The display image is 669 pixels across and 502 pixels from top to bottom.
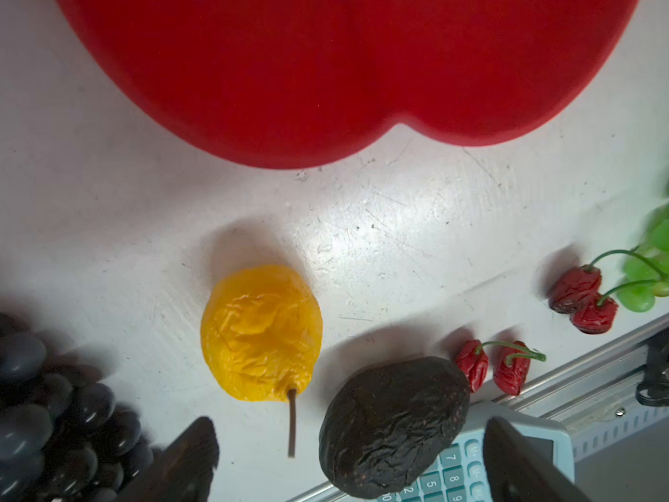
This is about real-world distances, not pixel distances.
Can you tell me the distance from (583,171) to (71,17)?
8.85 inches

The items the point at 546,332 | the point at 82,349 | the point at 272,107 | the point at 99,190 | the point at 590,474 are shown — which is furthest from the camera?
the point at 590,474

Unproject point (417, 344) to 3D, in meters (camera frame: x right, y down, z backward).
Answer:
(0.053, 0.056, -0.205)

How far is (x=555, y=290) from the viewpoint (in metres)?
0.20

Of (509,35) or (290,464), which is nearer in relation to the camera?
(509,35)

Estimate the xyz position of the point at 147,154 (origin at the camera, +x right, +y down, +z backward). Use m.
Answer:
(-0.075, -0.036, -0.135)

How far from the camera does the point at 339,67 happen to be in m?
0.11

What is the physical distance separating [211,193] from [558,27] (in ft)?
0.47

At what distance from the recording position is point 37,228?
0.453ft

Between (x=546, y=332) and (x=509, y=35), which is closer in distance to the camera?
(x=509, y=35)

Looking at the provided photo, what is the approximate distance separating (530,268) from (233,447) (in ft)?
0.71

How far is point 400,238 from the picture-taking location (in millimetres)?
172

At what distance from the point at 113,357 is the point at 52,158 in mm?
92

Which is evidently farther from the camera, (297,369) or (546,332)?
(546,332)

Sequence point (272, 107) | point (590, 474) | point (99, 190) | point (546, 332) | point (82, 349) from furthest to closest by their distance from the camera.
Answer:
point (590, 474) → point (546, 332) → point (82, 349) → point (99, 190) → point (272, 107)

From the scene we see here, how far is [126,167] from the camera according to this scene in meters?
0.14

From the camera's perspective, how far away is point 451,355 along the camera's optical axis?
0.21m

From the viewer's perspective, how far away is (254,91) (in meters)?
0.10

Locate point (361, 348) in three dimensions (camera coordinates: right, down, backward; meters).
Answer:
(0.017, 0.055, -0.197)

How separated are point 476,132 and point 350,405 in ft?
0.46

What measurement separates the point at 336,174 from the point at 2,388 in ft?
0.50

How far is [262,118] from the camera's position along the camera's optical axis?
98 millimetres

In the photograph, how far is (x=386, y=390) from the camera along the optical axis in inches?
6.85
